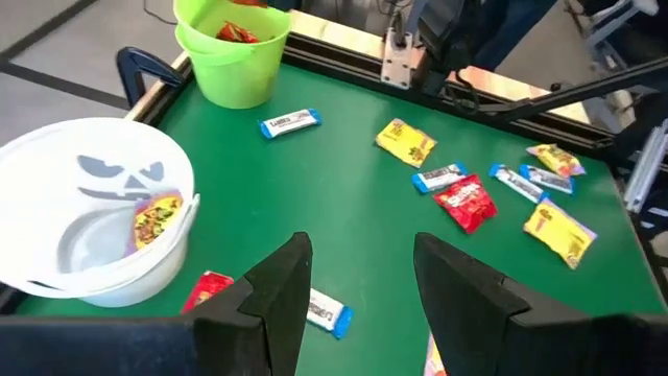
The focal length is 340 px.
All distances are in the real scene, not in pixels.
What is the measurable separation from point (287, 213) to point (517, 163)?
388 mm

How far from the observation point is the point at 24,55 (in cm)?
162.9

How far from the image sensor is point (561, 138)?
0.591 metres

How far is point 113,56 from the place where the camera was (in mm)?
1749

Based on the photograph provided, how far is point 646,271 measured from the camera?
18.74 inches

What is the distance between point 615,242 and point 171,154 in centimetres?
60.1

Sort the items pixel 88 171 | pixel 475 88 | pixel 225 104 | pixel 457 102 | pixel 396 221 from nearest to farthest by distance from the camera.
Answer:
pixel 88 171 < pixel 396 221 < pixel 225 104 < pixel 457 102 < pixel 475 88

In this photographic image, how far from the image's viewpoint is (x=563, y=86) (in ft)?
7.644

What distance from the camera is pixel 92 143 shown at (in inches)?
11.73

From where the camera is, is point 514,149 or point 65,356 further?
point 514,149

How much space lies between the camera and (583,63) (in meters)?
2.582

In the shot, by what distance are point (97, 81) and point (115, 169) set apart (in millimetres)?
1688

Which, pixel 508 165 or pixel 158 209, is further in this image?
pixel 508 165

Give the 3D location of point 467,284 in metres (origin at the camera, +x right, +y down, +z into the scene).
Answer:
(0.028, 0.020, 0.072)

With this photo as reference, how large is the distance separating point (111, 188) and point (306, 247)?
330mm

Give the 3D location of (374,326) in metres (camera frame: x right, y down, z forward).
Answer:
(0.040, 0.142, 0.353)

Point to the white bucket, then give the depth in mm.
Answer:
(63,166), 295 mm

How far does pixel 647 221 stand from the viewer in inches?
21.40
